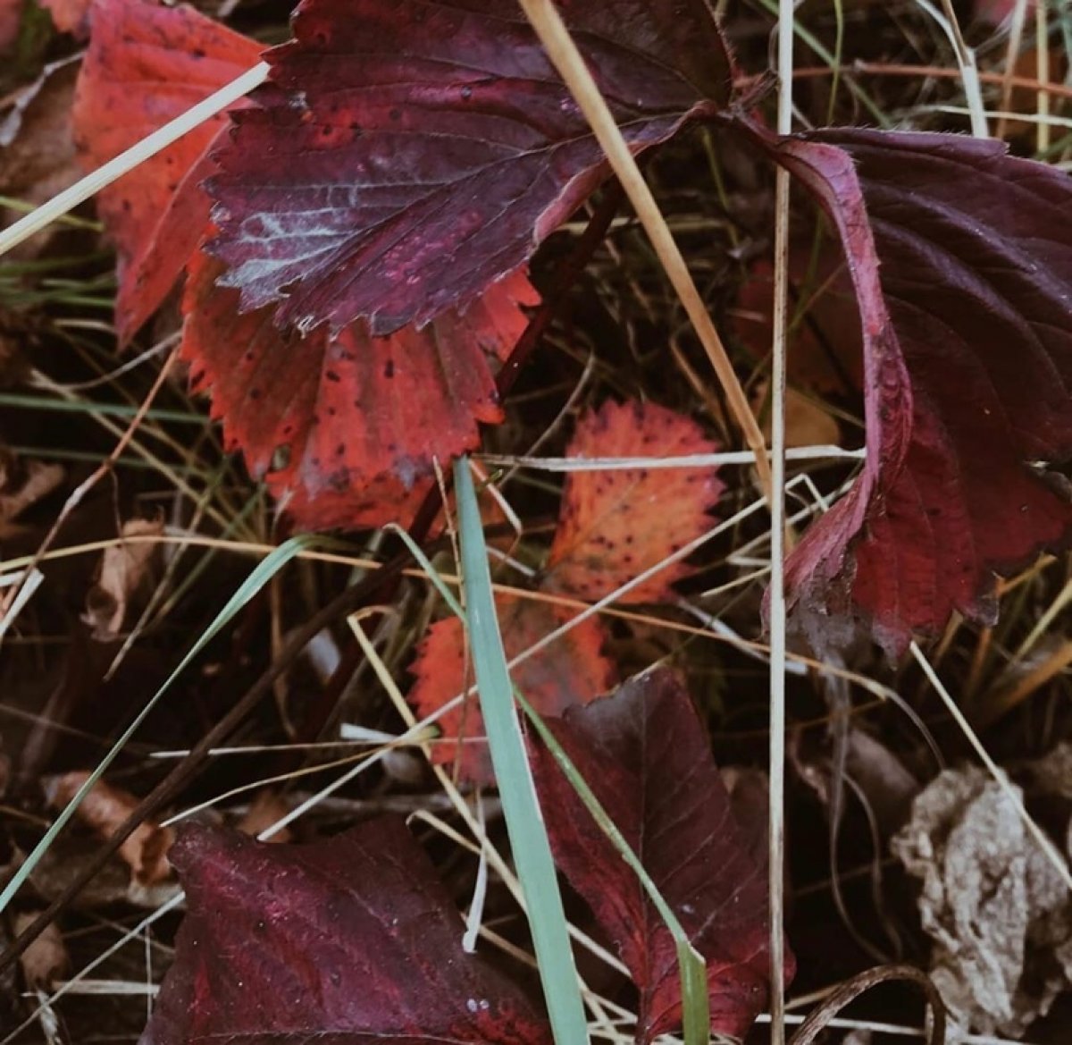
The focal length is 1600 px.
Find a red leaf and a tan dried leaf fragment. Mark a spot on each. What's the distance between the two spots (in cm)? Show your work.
Red leaf: pixel (349, 398), depth ≈ 20.6 cm
Tan dried leaf fragment: pixel (109, 820), depth ≈ 21.9 cm
Offset in the image plane ≈ 6.6 cm
Depth offset = 21.9 − 20.6 = 1.3 cm
Total distance = √(offset in the image plane² + depth offset²) = √(6.6² + 1.3²) = 6.7 cm
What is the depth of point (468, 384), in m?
0.202
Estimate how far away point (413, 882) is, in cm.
19.6
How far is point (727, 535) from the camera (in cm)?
24.0
